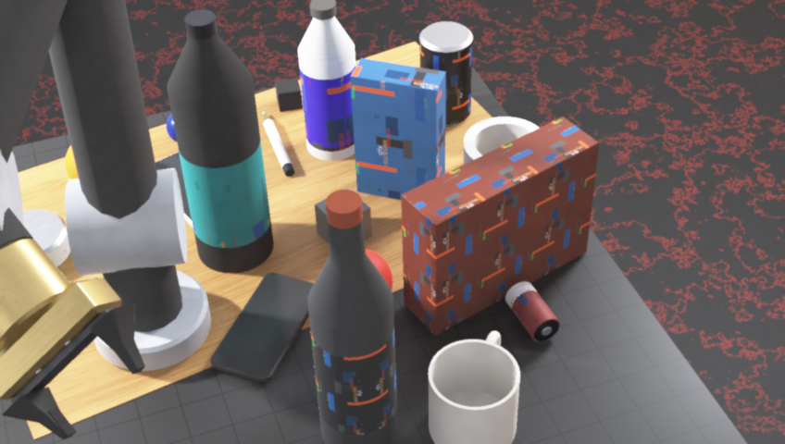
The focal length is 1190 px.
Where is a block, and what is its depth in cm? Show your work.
Pixel: (289, 94)
Edges: (286, 80), (290, 109)
Span in the image = sqrt((290 - 286)^2 + (109 - 80)^2) = 29 px
True span: about 3.9 cm
Depth = focal length * true span / span in the image = 1190 * 3.9 / 29 = 160.0 cm
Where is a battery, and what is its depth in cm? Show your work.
Pixel: (532, 312)
Edges: (513, 286), (551, 337)
Span in the image = sqrt((551 - 513)^2 + (337 - 286)^2) = 64 px
True span: about 6.9 cm
Depth = focal length * true span / span in the image = 1190 * 6.9 / 64 = 128.3 cm
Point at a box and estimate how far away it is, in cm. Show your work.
Pixel: (397, 127)
Edges: (354, 129), (444, 129)
Span in the image = 444 - 354 = 90 px
True span: about 10.6 cm
Depth = focal length * true span / span in the image = 1190 * 10.6 / 90 = 140.2 cm
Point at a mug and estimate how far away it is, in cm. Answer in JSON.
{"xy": [473, 386], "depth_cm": 120.3}
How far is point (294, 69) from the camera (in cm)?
301.6
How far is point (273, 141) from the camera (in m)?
1.505
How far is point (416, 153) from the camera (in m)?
1.375
